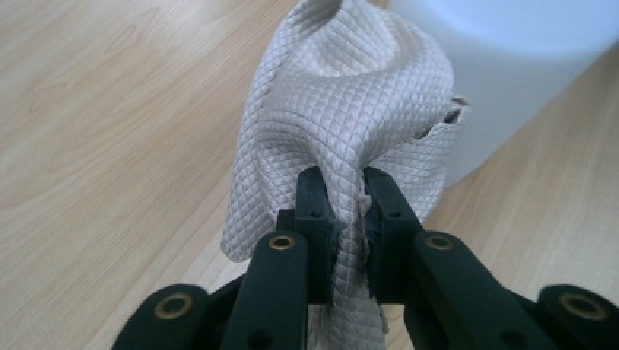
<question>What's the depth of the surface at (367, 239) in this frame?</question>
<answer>83mm</answer>
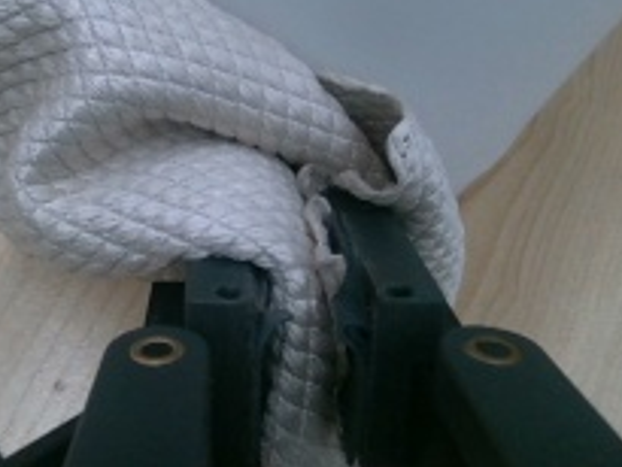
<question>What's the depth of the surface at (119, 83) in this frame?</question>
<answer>78mm</answer>
